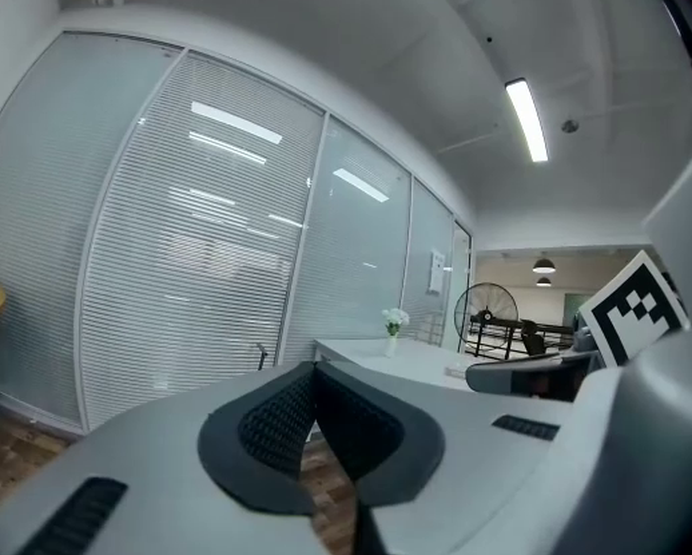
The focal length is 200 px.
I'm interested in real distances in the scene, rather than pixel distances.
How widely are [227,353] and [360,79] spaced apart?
216.1cm

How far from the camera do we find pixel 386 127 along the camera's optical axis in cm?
145.2

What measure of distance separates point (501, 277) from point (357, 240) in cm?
270.6

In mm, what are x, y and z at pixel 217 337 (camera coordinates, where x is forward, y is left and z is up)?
(766, 559, -277)

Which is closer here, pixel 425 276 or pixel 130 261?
pixel 130 261

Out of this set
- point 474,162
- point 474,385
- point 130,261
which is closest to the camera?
point 474,385

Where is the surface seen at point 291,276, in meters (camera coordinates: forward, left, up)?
(0.995, 0.273, 0.005)

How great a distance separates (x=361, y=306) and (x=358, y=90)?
1.677m

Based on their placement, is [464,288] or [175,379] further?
[464,288]

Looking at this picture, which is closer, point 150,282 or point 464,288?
point 150,282

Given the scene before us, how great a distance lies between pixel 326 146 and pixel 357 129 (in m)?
0.339

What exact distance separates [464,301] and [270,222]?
2.306m

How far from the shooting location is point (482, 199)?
283.2 centimetres

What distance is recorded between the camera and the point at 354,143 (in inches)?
48.68

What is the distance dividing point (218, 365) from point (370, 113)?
196.9 centimetres

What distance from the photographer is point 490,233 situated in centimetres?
273.1

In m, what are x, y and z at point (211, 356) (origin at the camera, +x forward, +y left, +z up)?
(0.749, 0.582, -0.363)

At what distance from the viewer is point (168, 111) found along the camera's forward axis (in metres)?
0.522

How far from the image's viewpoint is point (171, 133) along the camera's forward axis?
0.554m

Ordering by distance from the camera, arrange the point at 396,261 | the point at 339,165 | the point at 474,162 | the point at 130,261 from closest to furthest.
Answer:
the point at 130,261
the point at 339,165
the point at 396,261
the point at 474,162

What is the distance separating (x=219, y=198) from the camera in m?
0.738

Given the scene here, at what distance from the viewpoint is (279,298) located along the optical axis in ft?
3.154

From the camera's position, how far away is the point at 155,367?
0.584 m
